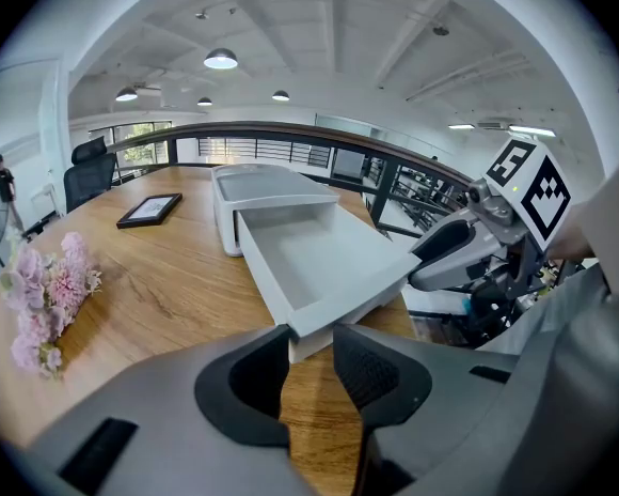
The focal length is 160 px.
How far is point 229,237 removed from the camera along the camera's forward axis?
8.34 inches

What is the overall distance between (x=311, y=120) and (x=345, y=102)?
1.300 meters

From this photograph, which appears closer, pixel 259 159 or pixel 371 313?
pixel 371 313

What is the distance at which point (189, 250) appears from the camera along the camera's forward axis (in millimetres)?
225

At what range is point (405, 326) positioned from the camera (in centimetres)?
18.0

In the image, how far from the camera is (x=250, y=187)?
24.9 cm

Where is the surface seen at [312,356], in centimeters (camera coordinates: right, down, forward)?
(0.3, 10.5, 13.9)

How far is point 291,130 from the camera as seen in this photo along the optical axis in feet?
2.144

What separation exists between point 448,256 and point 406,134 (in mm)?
6886

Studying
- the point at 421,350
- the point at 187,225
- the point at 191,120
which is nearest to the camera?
the point at 421,350

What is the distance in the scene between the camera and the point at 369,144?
0.643 m

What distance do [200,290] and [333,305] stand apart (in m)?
0.167

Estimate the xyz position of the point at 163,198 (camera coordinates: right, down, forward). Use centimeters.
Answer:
(-38.9, -13.4, 33.5)

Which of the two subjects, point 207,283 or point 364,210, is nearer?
point 207,283

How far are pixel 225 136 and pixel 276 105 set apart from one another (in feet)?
18.661

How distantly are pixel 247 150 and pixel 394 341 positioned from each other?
6960mm

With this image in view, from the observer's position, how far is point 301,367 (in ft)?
0.423

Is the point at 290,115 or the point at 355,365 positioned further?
the point at 290,115

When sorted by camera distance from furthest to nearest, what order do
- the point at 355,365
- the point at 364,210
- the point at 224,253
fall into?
the point at 364,210 > the point at 224,253 > the point at 355,365

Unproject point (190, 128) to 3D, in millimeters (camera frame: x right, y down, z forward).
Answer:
(-671, -677, 666)

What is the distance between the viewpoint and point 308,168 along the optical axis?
570.3 centimetres

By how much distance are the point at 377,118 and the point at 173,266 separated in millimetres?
6605

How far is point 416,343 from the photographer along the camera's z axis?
0.060m
